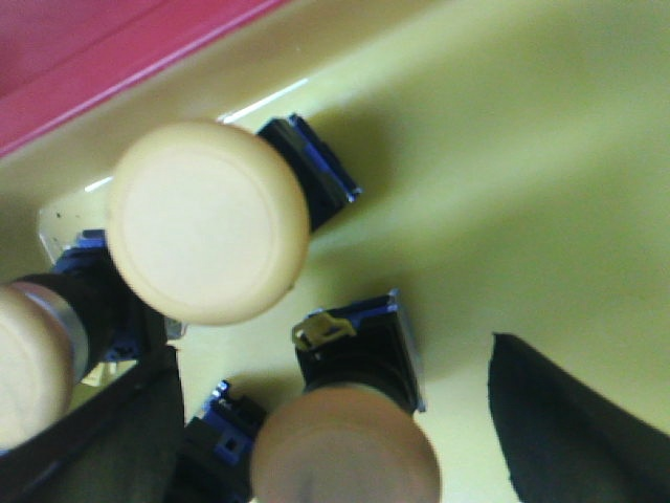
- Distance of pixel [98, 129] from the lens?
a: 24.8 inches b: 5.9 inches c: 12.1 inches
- b
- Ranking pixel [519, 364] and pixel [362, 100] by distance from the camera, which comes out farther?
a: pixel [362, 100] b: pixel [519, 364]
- a
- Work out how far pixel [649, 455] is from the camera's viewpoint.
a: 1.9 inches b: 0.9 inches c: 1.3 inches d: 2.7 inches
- d
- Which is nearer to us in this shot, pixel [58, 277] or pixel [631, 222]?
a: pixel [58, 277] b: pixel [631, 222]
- a
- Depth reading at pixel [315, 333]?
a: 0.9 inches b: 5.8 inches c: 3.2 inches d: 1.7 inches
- b
